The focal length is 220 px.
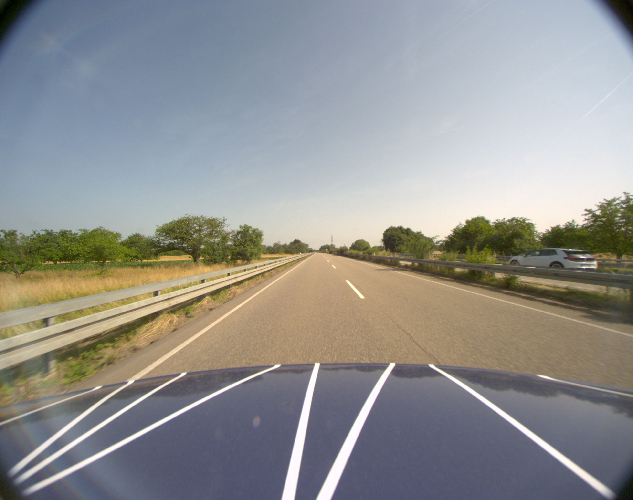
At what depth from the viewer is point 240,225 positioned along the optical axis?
3713 cm

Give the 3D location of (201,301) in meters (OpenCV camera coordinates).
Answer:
(-3.62, 1.53, 6.94)

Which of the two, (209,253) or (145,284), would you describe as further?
(209,253)

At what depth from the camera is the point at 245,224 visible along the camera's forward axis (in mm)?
37947

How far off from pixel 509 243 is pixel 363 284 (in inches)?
1289

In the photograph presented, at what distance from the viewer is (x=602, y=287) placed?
5.32 meters

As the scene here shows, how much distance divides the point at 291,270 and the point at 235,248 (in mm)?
18986

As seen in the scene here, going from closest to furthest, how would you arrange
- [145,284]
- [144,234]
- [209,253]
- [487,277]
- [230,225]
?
[487,277], [145,284], [209,253], [230,225], [144,234]

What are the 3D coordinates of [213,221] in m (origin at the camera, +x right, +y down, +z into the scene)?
(-17.00, -5.12, 36.23)

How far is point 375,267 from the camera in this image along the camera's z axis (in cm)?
1867

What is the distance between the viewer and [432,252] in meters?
15.0

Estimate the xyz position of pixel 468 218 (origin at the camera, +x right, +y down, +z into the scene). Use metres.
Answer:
(31.65, -7.09, 46.60)

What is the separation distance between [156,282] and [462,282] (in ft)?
65.1

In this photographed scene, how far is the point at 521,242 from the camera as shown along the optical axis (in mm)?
31050

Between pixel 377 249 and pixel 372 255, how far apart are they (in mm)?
1428

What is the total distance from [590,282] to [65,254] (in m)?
35.4

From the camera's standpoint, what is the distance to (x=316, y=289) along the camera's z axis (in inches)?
378

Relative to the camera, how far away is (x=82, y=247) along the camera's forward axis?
22.4m

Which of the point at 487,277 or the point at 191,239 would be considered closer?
the point at 487,277

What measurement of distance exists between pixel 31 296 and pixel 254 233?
28396 millimetres

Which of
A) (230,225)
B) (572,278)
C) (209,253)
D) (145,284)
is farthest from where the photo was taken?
(230,225)

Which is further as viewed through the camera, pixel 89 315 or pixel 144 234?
pixel 144 234

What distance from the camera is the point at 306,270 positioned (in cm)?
1855
